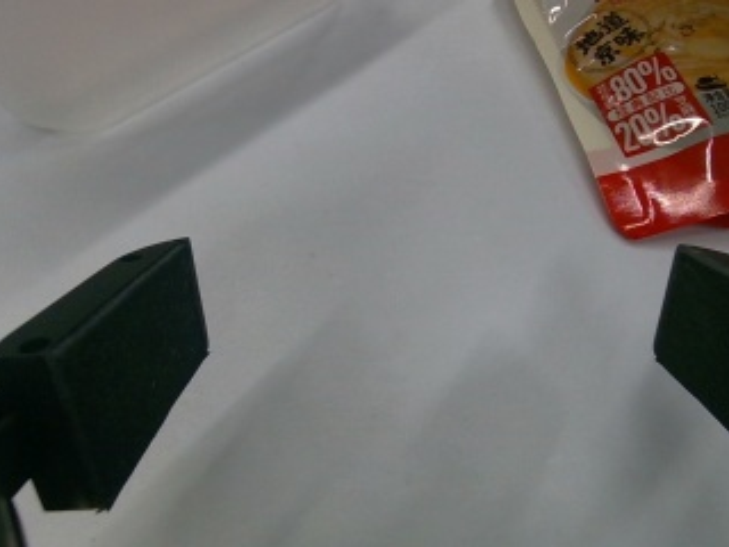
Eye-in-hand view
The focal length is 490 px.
what is distance between pixel <42, 33> and pixel <153, 301>
I need it in cm. A rough figure will do.
=> 10 cm
what is distance between pixel <598, 249> and pixel <80, 233>
I need it in cm. A rough figure will do.
=> 15 cm
what is distance between pixel <648, 92> and pixel <472, 51>
I need it in cm. A rough figure will do.
=> 6 cm
Which is the more distant of pixel <42, 33> and pixel <153, 301>?
=> pixel <42, 33>
